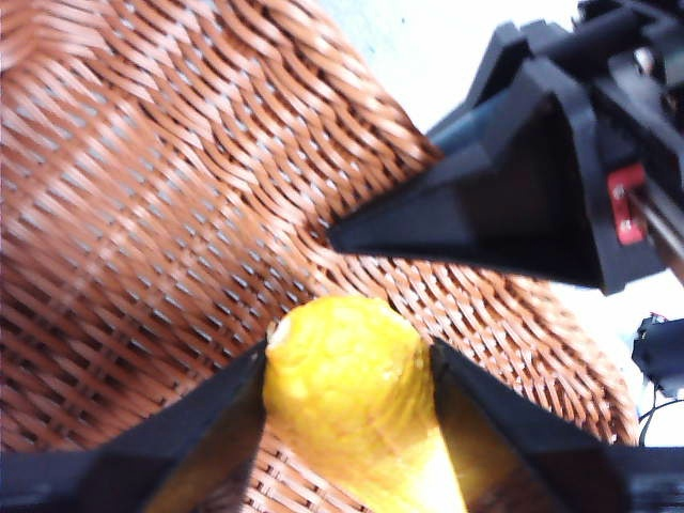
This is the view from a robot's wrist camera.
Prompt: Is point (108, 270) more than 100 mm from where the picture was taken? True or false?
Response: True.

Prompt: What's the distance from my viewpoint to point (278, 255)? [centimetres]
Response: 19.1 cm.

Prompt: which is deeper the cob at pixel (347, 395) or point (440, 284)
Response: Point (440, 284).

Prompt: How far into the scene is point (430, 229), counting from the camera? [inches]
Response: 6.8 in.

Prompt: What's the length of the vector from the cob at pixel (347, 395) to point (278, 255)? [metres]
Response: 0.078 m.

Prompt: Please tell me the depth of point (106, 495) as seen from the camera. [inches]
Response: 2.9 in.

